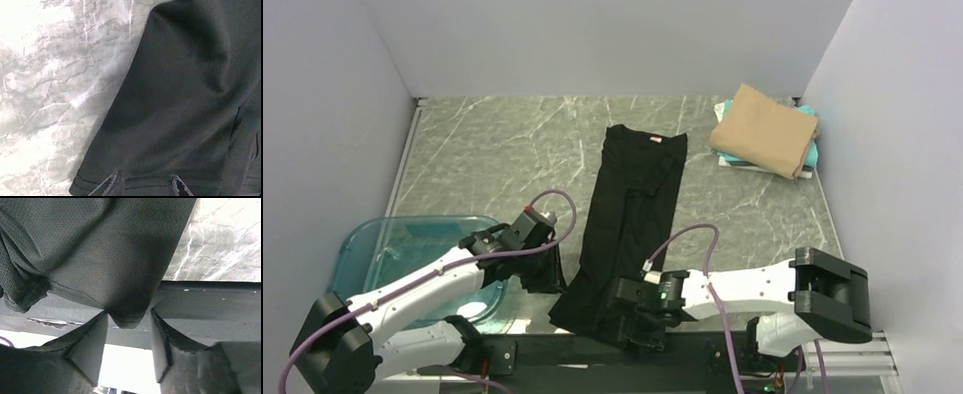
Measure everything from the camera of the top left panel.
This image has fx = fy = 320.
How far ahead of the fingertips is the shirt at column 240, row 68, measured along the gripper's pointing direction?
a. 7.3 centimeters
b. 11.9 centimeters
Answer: a
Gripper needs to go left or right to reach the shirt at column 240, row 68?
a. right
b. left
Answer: a
